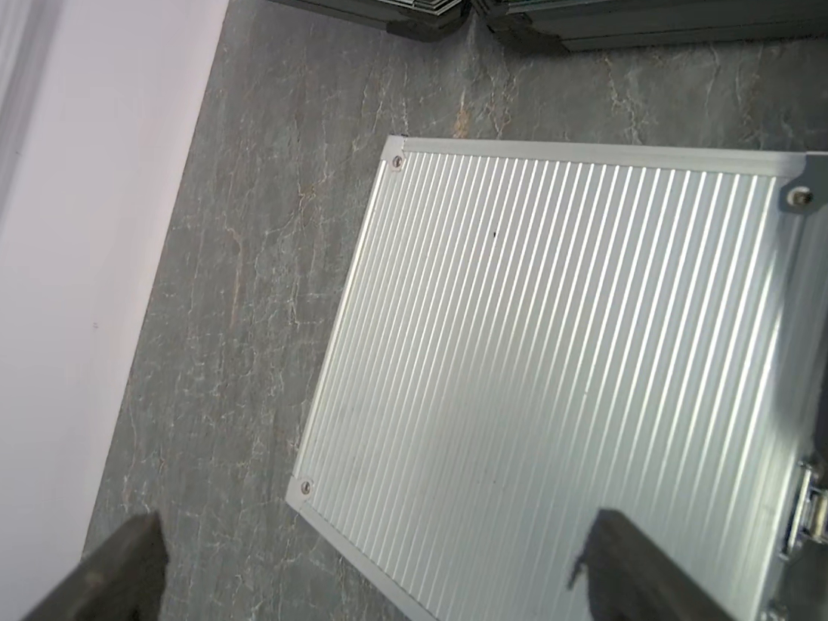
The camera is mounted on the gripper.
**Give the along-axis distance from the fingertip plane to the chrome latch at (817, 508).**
5.6 cm

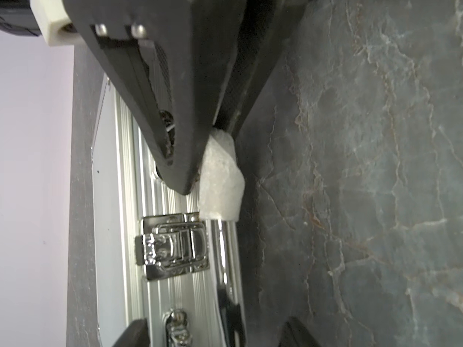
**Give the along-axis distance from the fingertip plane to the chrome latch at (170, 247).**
2.7 cm

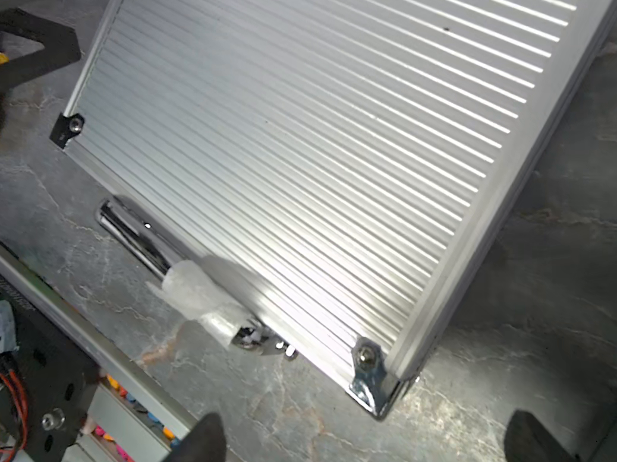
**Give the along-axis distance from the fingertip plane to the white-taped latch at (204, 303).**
4.9 cm

